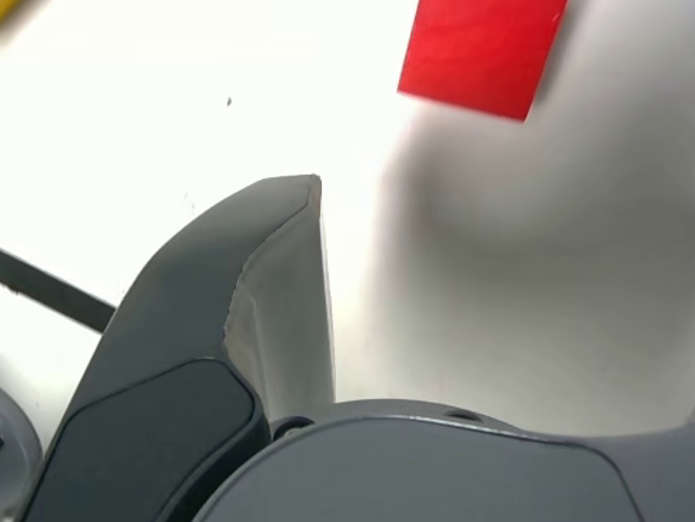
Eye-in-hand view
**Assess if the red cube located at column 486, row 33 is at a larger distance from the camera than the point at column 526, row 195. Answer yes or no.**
No.

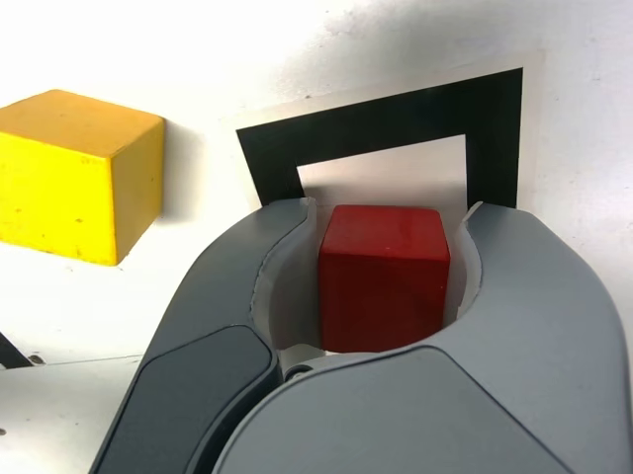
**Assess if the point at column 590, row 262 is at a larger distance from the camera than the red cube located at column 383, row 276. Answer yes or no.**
Yes.

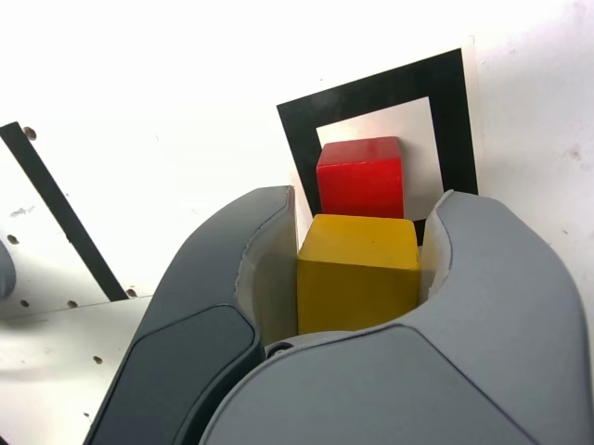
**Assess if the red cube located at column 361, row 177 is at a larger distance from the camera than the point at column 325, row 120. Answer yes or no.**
No.

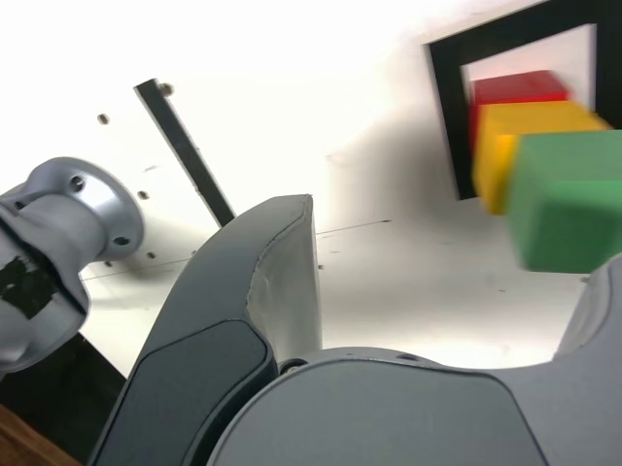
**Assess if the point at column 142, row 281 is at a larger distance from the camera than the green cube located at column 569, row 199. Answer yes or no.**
Yes.

